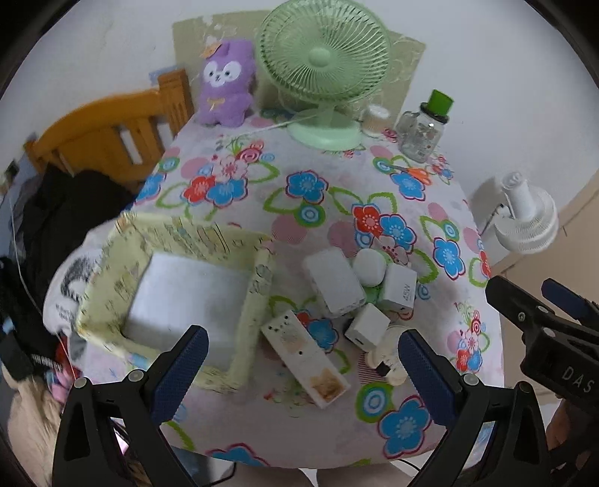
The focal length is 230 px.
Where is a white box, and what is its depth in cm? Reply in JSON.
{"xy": [302, 356], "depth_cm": 24.9}
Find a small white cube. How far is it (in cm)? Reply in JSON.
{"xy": [367, 328], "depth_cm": 25.7}
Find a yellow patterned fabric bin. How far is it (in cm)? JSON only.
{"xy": [138, 235], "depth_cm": 24.6}
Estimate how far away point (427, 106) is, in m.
0.360
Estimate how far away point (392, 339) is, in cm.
27.4
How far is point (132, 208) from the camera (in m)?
0.337
